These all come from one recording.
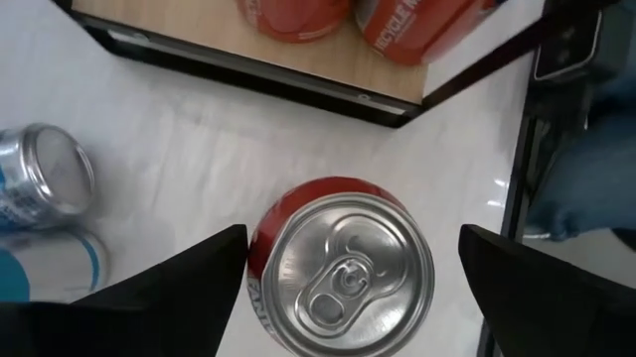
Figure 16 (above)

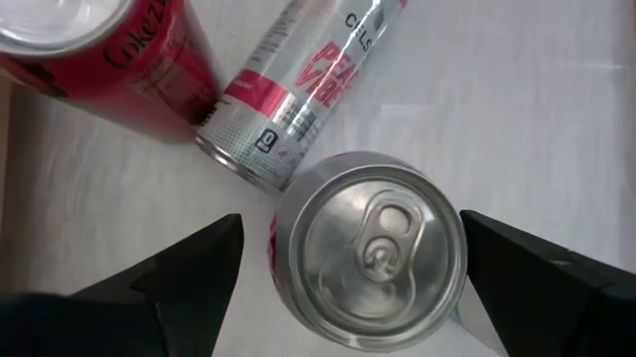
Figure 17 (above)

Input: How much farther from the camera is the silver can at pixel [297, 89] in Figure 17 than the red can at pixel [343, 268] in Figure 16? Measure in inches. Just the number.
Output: 2.6
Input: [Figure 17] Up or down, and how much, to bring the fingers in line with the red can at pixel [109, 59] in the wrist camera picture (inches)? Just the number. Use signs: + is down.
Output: -2.2
